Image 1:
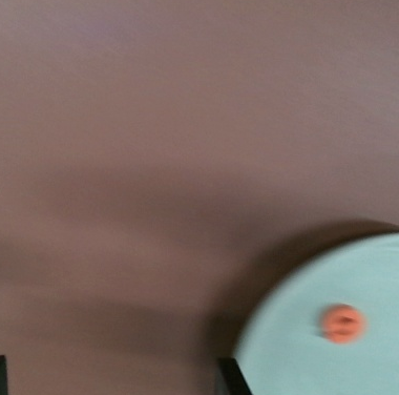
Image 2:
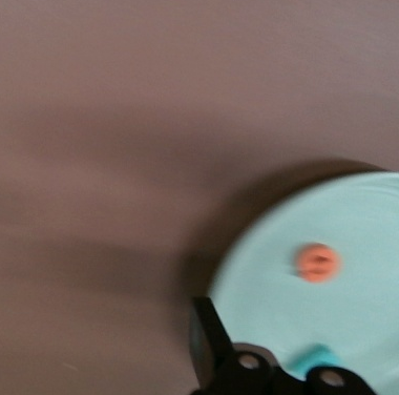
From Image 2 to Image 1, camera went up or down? up
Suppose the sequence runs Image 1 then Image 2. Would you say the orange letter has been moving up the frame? yes
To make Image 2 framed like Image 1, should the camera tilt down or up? up
